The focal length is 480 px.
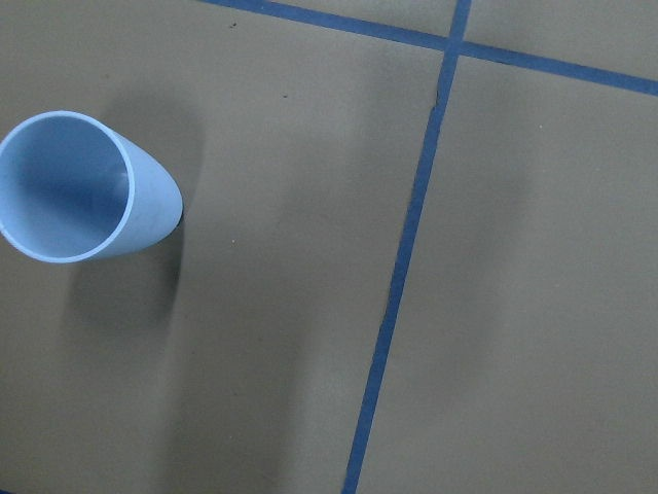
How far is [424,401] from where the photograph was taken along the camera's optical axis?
1.094 ft

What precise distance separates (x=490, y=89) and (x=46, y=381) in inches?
15.05

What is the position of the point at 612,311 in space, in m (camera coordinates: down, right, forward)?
(0.045, 0.195, 0.328)

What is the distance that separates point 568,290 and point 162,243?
0.288 metres

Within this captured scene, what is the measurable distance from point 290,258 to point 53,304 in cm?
17.7

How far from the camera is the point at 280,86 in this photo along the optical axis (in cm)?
34.0

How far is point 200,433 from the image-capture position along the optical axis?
0.341 meters

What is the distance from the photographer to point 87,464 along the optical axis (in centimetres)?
34.5

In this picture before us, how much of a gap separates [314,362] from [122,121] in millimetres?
222

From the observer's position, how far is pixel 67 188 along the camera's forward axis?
307 millimetres

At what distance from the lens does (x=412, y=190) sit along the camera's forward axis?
0.335m

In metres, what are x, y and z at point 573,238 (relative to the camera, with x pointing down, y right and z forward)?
(-0.005, 0.168, 0.329)

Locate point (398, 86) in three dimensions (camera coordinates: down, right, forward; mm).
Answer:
(-112, 48, 336)

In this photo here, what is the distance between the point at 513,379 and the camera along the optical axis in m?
0.331

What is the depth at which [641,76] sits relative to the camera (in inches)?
12.91

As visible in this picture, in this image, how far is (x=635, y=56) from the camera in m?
0.328

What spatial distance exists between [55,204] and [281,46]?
18.5 centimetres

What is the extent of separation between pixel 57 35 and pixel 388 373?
13.55 inches
